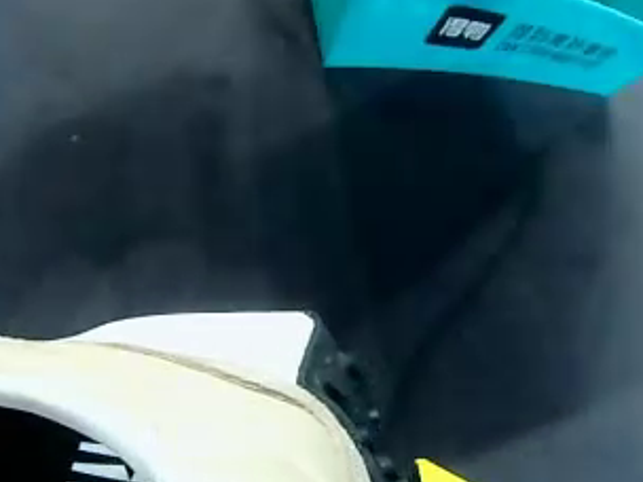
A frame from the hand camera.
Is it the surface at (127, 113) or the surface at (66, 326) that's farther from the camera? the surface at (127, 113)
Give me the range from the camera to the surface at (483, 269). 14.0 inches
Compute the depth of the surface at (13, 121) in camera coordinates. 12.1 inches
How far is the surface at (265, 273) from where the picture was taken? 12.6 inches
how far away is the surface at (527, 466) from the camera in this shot 12.6 inches
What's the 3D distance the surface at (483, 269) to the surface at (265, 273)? 7.1 inches
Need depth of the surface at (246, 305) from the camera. 12.2 inches
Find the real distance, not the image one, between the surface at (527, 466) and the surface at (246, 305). 10.8 inches
